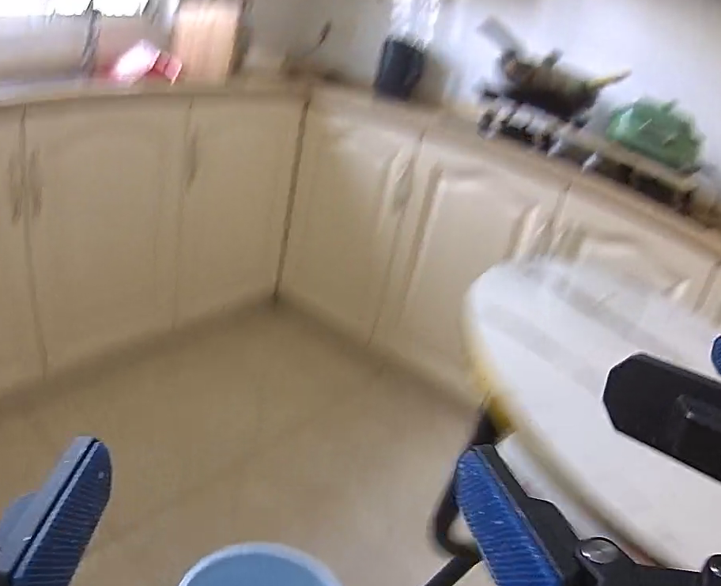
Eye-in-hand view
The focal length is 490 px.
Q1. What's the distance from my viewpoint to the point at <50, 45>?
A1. 121.3 cm

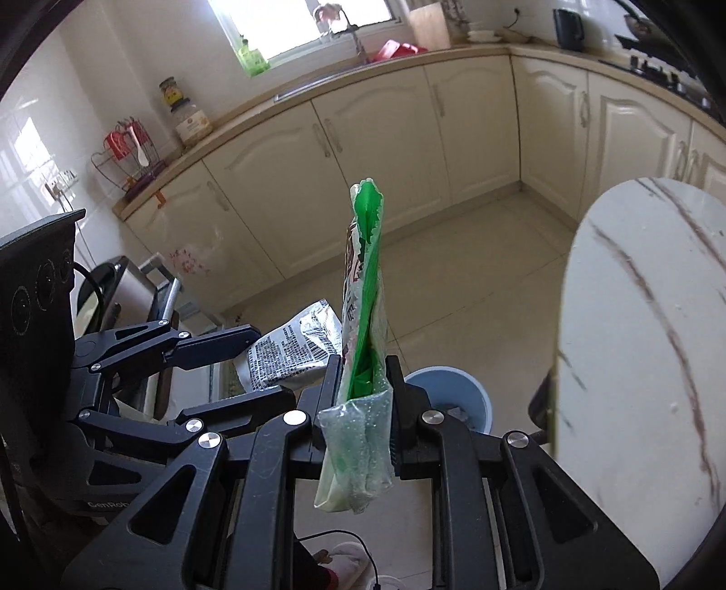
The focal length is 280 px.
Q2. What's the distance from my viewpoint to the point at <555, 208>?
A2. 104.1 cm

